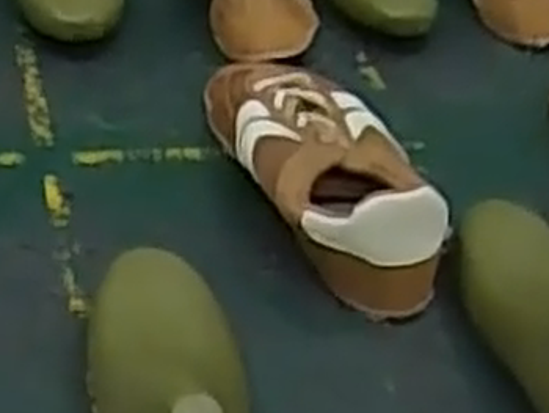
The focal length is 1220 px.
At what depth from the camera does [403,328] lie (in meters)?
0.739

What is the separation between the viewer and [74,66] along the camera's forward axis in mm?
897

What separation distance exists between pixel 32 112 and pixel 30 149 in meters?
0.043

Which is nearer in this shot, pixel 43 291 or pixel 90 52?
pixel 43 291

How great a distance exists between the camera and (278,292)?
2.442 feet

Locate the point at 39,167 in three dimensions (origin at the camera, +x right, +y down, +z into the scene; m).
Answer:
(-0.155, -0.026, 0.796)

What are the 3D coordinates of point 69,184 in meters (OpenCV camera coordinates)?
(-0.134, -0.015, 0.788)

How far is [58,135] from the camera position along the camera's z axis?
2.702 feet

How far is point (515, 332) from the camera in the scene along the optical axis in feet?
2.286

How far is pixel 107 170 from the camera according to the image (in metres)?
0.807

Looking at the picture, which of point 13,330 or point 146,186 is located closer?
point 13,330

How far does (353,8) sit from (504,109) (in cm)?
14.3

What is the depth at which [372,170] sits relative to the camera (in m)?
0.773

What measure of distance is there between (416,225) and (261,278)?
3.92 inches

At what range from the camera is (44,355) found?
66.7 centimetres

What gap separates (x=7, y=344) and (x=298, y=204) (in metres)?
0.194

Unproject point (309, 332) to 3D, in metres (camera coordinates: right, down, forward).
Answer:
(0.021, 0.074, 0.720)

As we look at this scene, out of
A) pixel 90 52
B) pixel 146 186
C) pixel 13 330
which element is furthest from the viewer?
pixel 90 52

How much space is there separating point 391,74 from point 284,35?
0.292ft

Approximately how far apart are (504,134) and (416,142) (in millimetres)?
76

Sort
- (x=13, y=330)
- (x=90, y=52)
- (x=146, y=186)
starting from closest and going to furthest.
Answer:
(x=13, y=330), (x=146, y=186), (x=90, y=52)

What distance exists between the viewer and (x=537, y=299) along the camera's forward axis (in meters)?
0.687
